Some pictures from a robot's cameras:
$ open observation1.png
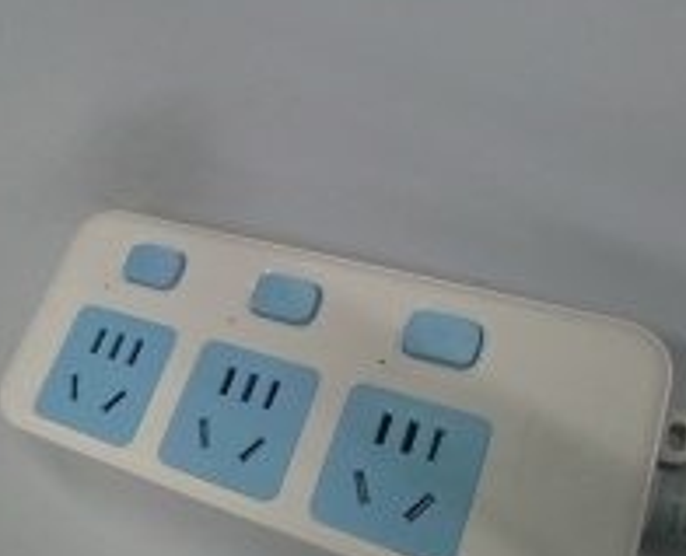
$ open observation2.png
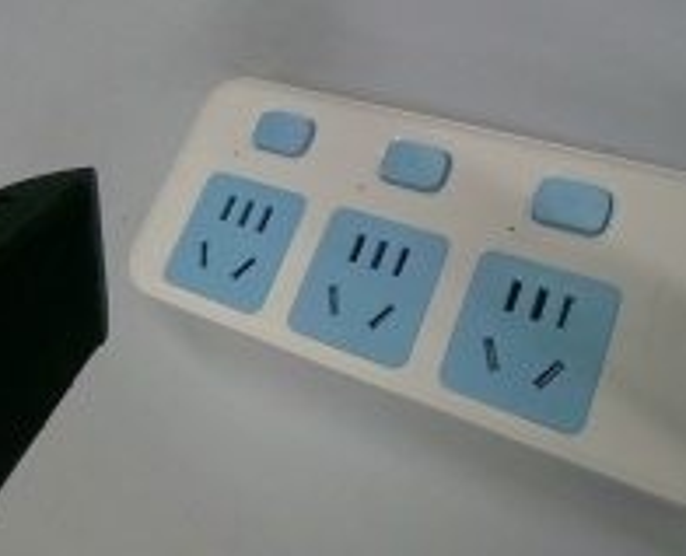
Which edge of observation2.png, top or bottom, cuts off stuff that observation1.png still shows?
Top
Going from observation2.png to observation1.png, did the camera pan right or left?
Right
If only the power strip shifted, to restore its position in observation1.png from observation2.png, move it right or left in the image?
Left
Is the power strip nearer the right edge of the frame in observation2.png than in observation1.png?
Yes
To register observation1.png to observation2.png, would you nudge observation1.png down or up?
Up
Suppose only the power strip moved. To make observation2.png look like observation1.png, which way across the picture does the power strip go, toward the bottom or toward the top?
Toward the bottom
